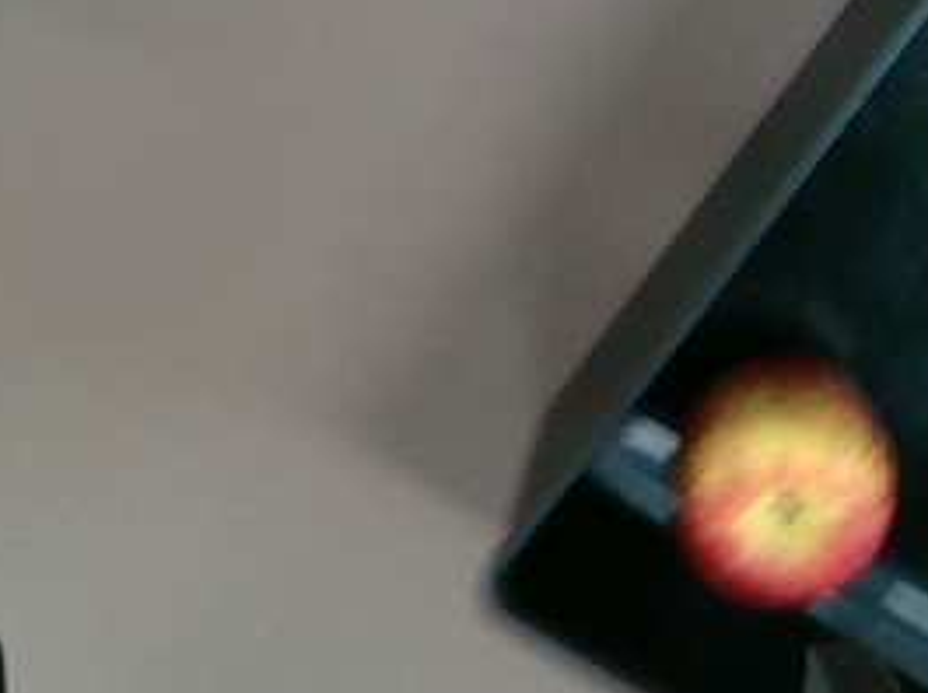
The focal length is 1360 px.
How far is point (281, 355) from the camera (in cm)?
49.7
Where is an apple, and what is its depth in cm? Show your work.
Pixel: (786, 477)
Endpoints: (787, 358), (787, 607)
Size in pixels = 607 - 358 = 249 px
True size ~ 7.8 cm
Distance from the camera = focal length * true size / size in pixels = 1360 * 7.8 / 249 = 42.6 cm
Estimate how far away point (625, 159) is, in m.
0.464
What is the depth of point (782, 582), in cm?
42.5
